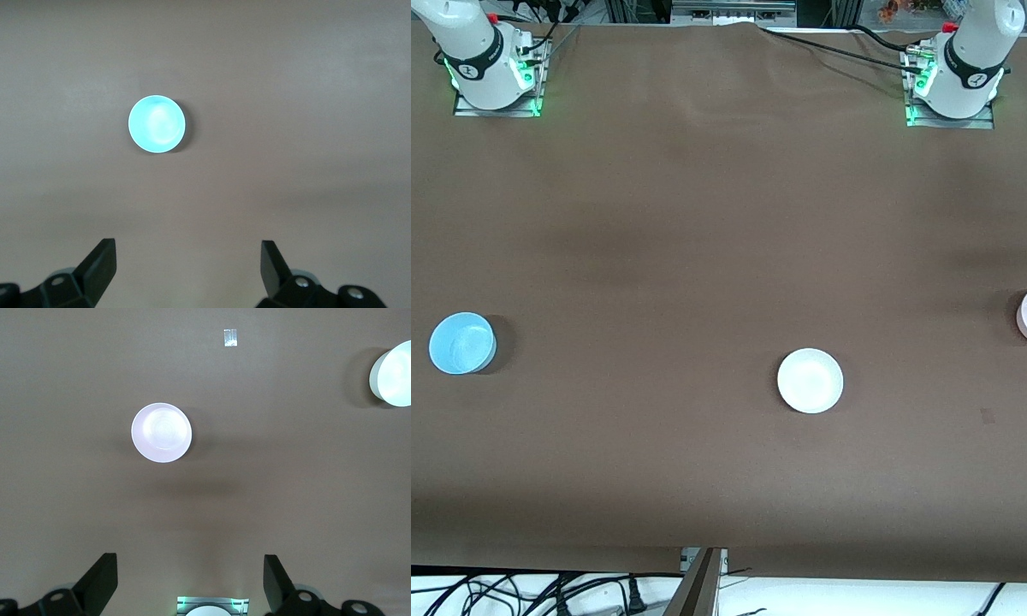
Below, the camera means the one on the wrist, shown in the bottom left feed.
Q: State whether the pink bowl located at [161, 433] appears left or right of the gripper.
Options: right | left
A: left
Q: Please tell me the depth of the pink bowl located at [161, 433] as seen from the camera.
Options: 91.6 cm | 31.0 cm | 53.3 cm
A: 53.3 cm
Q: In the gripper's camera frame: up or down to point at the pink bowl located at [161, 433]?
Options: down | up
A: up
